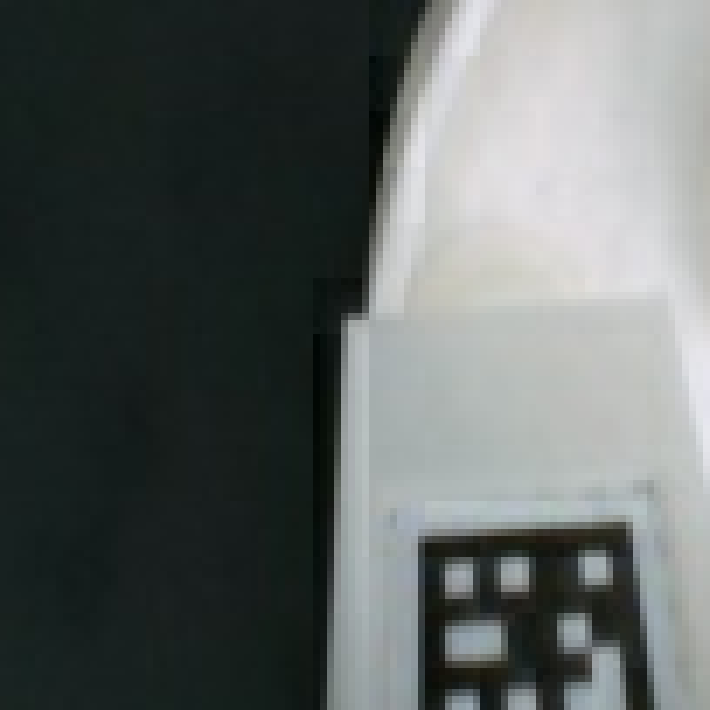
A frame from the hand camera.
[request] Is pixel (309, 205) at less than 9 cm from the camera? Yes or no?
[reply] no
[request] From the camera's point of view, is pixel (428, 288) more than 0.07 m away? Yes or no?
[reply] yes
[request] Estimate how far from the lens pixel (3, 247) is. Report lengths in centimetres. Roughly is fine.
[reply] about 16 cm
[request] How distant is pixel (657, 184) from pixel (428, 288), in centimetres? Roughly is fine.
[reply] about 3 cm
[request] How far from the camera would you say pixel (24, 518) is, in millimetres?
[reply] about 169 mm
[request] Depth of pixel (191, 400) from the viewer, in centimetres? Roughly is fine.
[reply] about 17 cm
